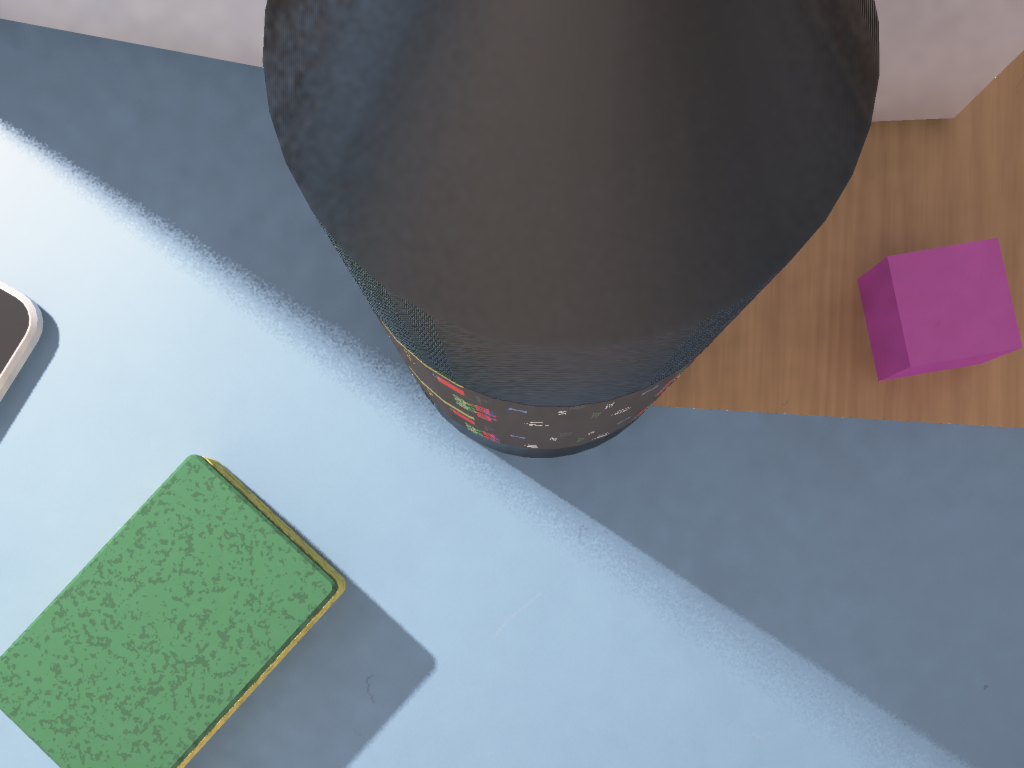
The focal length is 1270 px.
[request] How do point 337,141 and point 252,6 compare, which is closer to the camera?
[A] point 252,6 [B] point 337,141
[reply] [B] point 337,141
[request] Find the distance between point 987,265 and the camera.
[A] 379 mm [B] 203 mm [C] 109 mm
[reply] [A] 379 mm
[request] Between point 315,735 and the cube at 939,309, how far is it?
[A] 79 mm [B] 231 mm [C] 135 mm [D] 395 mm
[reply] [B] 231 mm
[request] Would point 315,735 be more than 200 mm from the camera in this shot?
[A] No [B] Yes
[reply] [B] Yes
